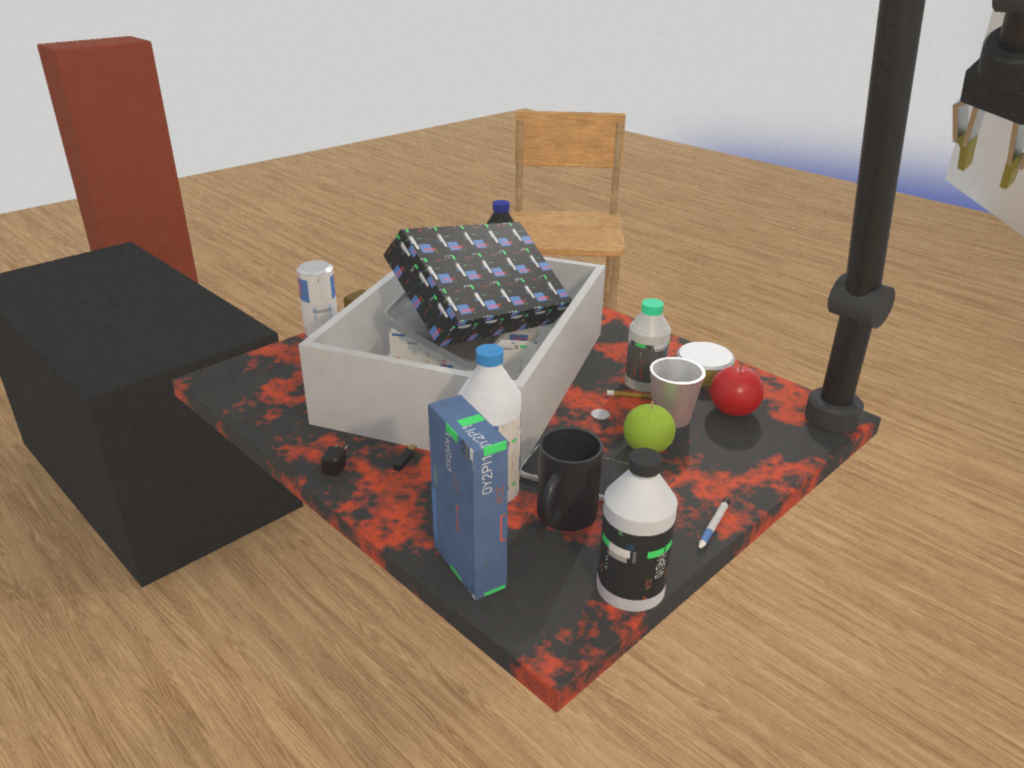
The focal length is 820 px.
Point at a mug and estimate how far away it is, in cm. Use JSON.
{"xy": [569, 478], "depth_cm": 87.8}
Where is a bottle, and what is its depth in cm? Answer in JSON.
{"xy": [636, 535], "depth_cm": 76.4}
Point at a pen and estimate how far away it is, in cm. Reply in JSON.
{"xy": [714, 523], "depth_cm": 91.8}
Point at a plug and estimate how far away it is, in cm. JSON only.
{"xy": [404, 458], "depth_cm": 101.4}
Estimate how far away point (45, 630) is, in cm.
197.7
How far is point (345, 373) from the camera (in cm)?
103.4
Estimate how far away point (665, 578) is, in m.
0.814
